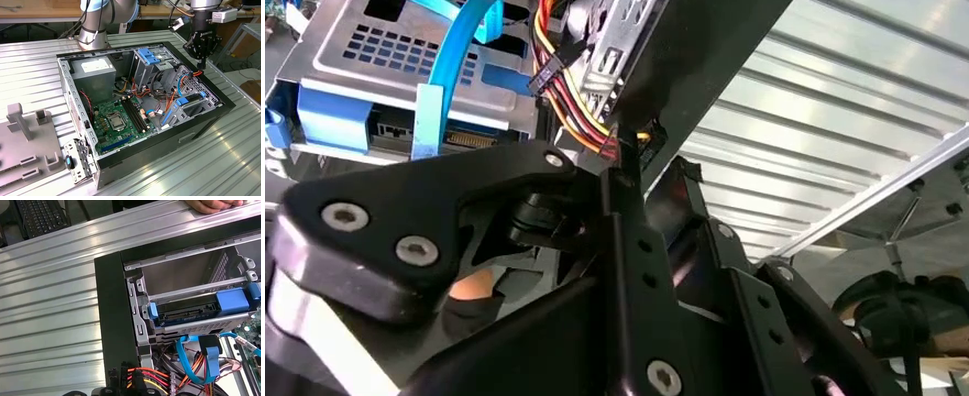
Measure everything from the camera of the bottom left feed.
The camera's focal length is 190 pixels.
To pick up the smooth blue plastic bracket at [231, 301], how wide is it across in millimetres? Return JSON. -> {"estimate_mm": 27}
I'd like the distance from the camera to the smooth blue plastic bracket at [231, 301]. Use millimetres. Return JSON. -> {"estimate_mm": 198}
